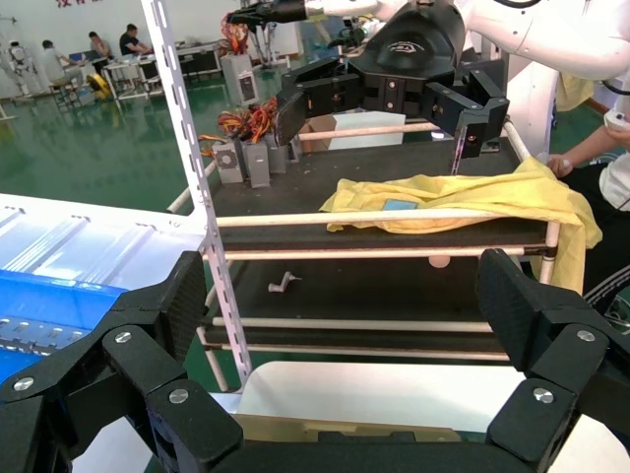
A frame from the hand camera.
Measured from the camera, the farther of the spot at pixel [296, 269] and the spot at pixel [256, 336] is the spot at pixel [296, 269].
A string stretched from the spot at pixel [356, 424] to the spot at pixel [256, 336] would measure 2.4 feet.
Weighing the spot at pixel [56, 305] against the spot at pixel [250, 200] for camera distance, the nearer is the spot at pixel [56, 305].
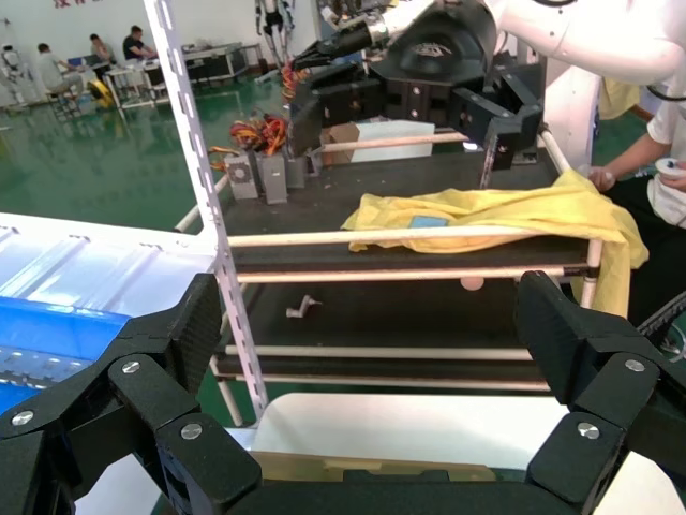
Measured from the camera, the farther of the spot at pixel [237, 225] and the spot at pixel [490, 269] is the spot at pixel [237, 225].
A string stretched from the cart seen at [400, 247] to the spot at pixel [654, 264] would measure 2.1 feet.
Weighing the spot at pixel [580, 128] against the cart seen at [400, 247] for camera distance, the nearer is the cart seen at [400, 247].
